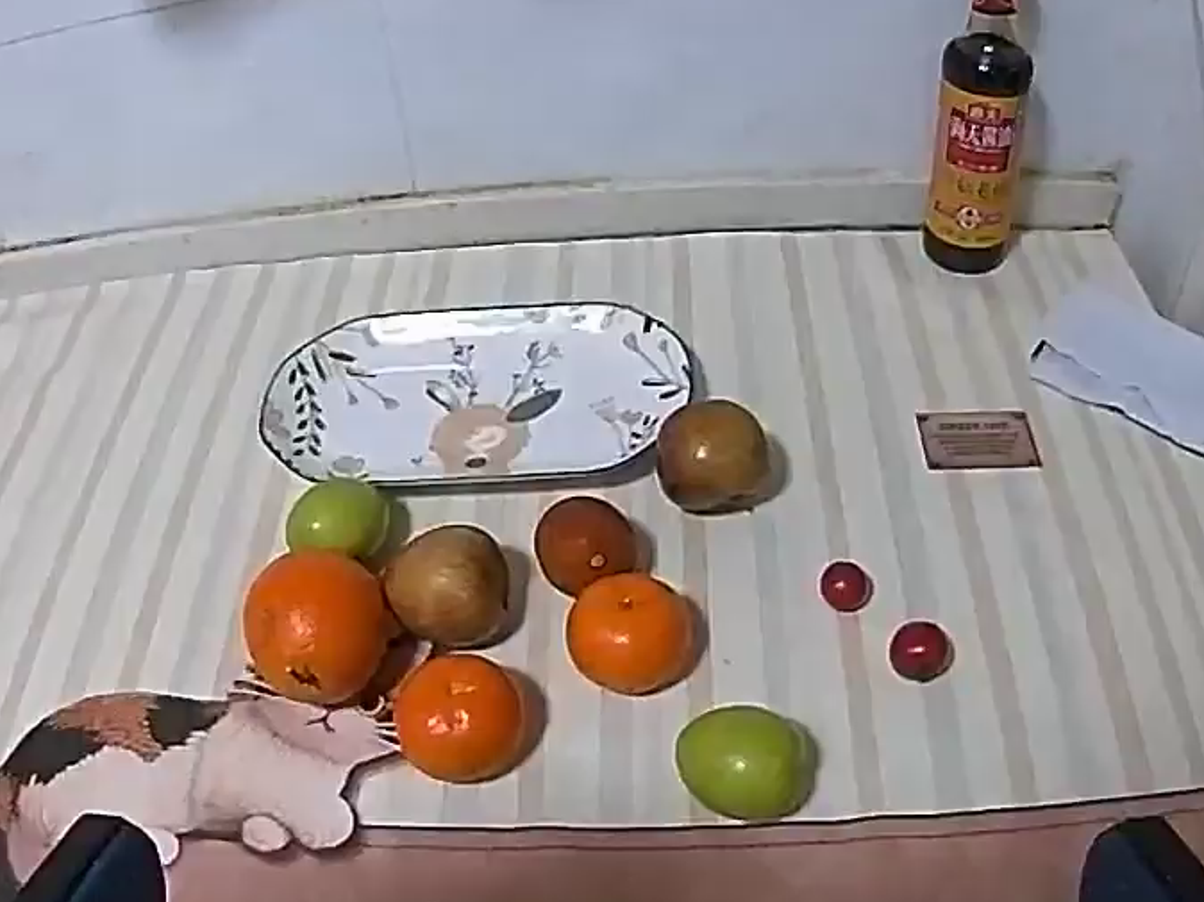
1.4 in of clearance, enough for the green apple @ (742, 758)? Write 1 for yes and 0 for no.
0
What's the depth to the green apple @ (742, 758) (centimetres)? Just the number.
49
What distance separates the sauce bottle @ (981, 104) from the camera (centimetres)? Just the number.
66
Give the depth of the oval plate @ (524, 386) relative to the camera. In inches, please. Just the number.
28
